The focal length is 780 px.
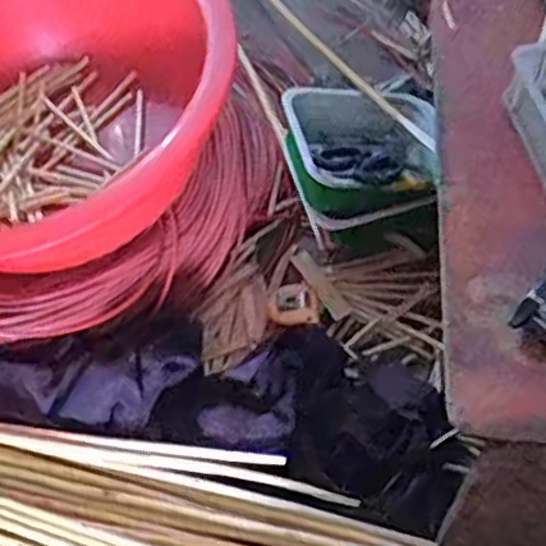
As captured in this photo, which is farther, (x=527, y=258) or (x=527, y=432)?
(x=527, y=258)

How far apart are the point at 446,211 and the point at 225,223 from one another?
0.965 feet

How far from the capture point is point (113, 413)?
718 millimetres

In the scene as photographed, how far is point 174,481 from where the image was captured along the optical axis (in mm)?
694

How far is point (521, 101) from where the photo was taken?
0.697 meters

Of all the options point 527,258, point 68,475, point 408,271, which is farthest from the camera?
point 408,271

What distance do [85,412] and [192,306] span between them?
6.42 inches

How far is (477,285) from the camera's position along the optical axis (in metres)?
0.600

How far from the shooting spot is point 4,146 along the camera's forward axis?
2.888 ft

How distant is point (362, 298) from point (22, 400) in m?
0.380

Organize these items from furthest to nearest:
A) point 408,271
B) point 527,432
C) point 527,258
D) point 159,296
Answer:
1. point 408,271
2. point 159,296
3. point 527,258
4. point 527,432

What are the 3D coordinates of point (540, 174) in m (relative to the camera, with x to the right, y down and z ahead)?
(0.219, -0.081, 0.660)

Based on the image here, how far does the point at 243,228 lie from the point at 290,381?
223 mm

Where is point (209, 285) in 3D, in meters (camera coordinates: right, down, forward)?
(-0.070, 0.014, 0.837)

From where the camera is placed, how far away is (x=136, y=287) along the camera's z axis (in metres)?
0.778

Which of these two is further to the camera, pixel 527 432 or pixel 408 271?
pixel 408 271

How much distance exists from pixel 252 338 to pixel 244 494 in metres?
0.204

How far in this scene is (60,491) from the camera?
2.257ft

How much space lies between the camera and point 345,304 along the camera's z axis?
858 mm

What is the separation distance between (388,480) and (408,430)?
49 millimetres

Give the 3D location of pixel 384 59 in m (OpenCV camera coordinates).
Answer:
(0.158, -0.306, 1.126)

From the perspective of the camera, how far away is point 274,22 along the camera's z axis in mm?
1187

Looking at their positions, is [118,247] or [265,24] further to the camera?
[265,24]
